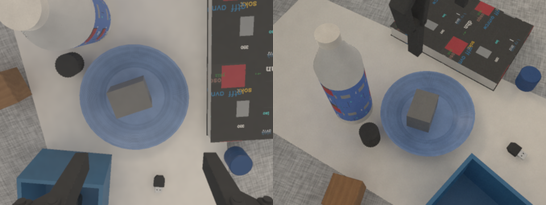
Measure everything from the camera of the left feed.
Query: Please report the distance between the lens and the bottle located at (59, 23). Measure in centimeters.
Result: around 19.1 cm
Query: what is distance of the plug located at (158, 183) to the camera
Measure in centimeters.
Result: around 41.0 cm
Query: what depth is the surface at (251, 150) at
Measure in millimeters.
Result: around 397 mm
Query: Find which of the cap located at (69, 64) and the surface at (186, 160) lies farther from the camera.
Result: the surface at (186, 160)
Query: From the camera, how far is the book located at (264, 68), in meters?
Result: around 0.330 m
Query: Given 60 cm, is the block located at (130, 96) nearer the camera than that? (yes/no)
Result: yes
